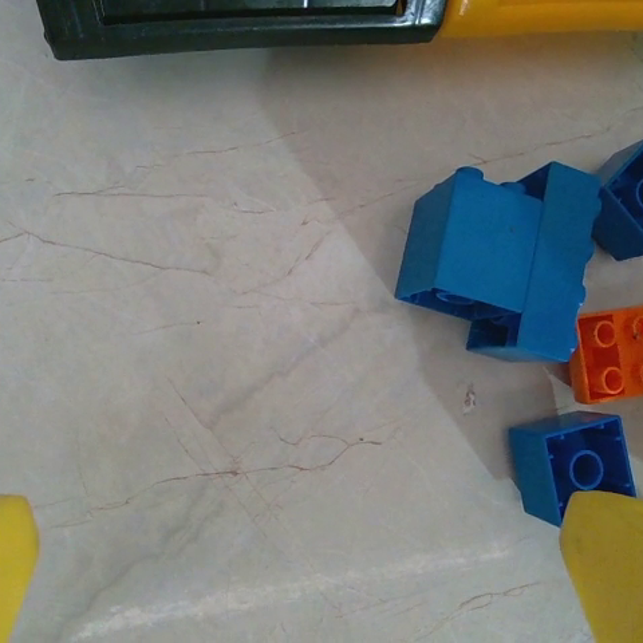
If someone at the camera is told to take the leftmost of the two, which do they pick, the orange brick located at [636, 351] or the small blue studded plastic brick located at [472, 233]?
A) the small blue studded plastic brick B) the orange brick

A

If the robot visits the orange brick located at [636, 351] first and then the small blue studded plastic brick located at [472, 233], which way does it travel between them, left or right?
A) right B) left

B

